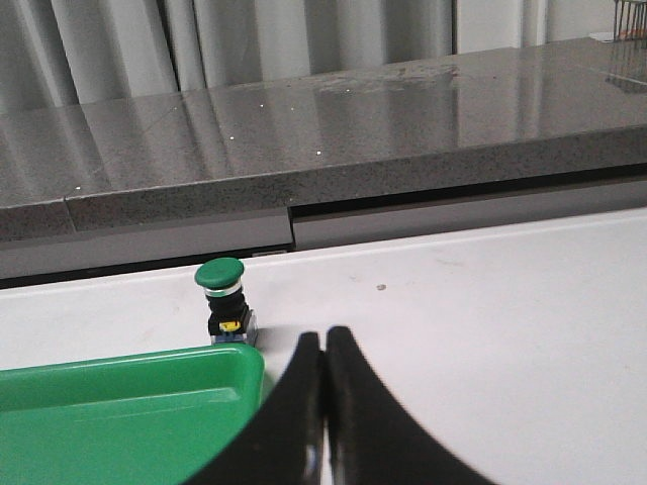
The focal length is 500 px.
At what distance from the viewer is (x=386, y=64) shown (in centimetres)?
106.0

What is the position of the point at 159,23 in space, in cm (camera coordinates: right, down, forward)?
(-32.5, -41.8, 101.4)

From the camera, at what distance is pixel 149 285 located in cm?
53.4

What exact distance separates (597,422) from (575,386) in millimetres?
31

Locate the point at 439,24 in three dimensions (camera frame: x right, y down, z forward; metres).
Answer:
(0.242, -0.419, 1.020)

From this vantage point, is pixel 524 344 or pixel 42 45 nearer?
pixel 524 344

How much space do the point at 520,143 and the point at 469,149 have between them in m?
0.050

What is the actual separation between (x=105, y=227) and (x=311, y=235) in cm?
22.0

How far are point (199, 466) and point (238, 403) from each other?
55 mm

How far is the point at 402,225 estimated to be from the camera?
556 mm

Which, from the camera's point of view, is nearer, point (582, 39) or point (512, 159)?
point (512, 159)

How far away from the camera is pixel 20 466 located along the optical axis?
33.7 centimetres

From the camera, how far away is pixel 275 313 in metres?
0.460

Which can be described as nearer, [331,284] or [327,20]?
[331,284]

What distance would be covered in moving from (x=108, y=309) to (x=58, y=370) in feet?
0.406

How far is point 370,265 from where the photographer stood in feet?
1.691

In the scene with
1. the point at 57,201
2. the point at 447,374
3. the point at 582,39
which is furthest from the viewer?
the point at 582,39

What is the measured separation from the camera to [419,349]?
0.393 m

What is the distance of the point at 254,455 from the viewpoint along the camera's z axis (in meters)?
0.067

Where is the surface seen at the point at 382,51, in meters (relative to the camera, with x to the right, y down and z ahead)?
(0.131, -0.378, 1.052)

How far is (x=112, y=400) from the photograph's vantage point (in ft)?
1.252

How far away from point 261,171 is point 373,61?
65.1cm

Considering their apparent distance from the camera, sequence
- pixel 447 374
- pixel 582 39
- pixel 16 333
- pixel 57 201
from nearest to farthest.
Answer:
pixel 447 374
pixel 16 333
pixel 57 201
pixel 582 39
